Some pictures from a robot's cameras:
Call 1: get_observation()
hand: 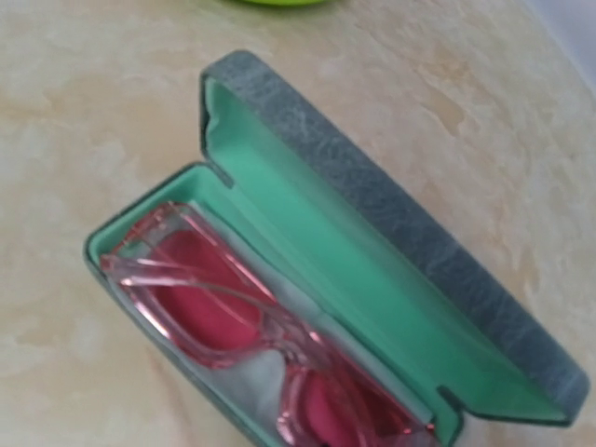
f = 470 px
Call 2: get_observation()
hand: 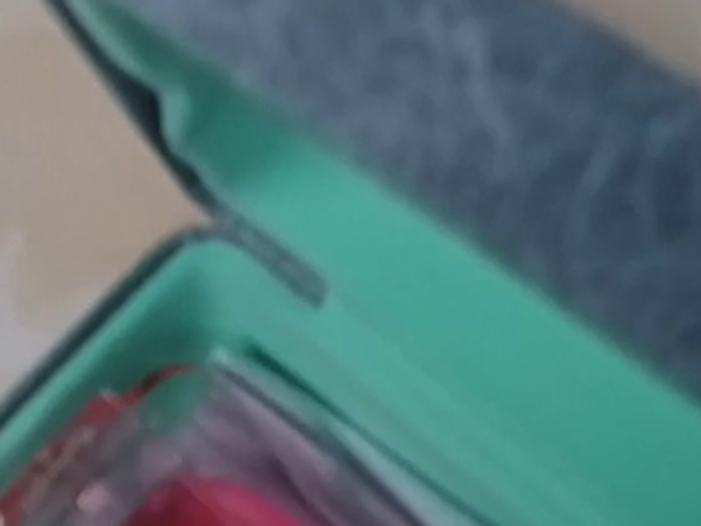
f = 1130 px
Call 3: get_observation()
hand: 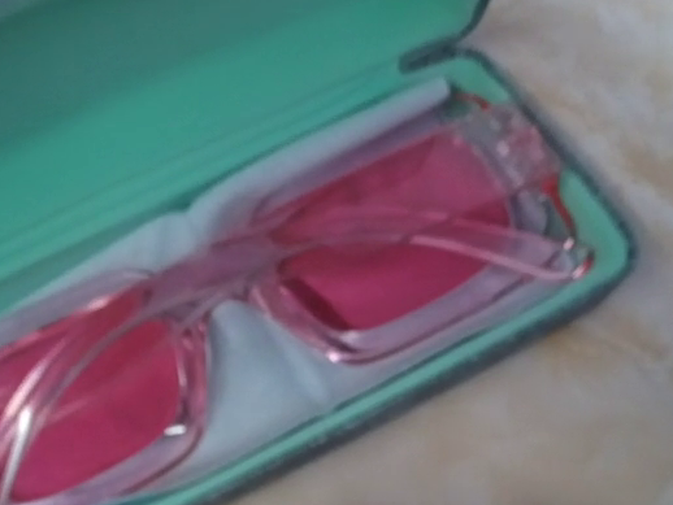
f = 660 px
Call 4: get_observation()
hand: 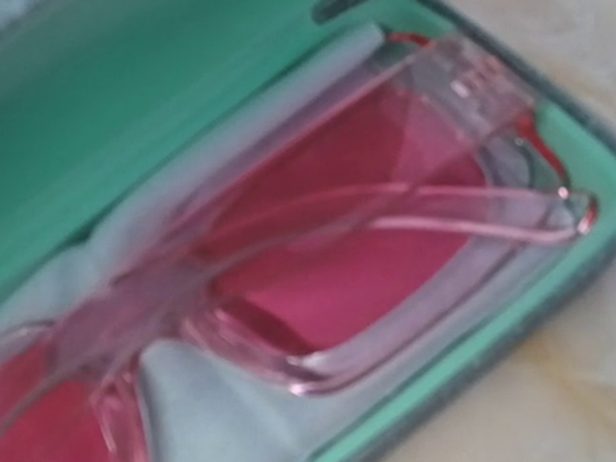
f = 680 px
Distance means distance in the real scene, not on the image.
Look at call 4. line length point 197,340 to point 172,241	0.8 inches
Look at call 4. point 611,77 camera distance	5.1 inches
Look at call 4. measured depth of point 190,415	4.1 inches
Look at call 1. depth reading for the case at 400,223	5.3 inches
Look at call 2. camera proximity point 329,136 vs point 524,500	Point 329,136
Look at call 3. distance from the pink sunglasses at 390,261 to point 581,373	1.8 inches
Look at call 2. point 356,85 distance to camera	2.6 inches
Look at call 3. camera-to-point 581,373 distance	5.2 inches
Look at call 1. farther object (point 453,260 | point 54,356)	Point 54,356
